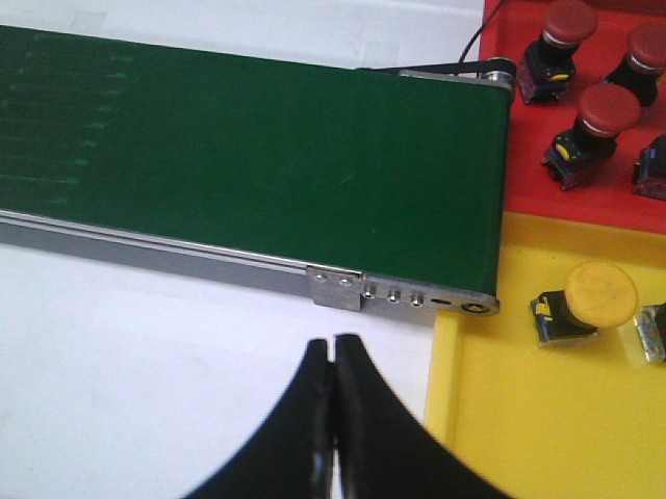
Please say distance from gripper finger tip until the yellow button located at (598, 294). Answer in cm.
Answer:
21.9 centimeters
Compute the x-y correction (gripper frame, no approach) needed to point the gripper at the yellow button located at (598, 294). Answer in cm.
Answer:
14.3 centimeters to the right, then 5.7 centimeters down
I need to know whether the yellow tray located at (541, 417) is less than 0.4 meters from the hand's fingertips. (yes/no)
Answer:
yes
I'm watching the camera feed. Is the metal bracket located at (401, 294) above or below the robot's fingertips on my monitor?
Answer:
above
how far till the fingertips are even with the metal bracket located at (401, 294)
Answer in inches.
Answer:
6.9 inches
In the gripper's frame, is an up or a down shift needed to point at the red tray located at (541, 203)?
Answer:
down
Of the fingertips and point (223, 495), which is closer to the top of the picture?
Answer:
the fingertips
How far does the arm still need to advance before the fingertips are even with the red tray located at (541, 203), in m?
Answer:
0.244 meters
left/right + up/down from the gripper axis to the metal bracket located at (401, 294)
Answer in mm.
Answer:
38 millimeters to the right, then 68 millimeters down
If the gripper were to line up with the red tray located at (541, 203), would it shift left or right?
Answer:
right
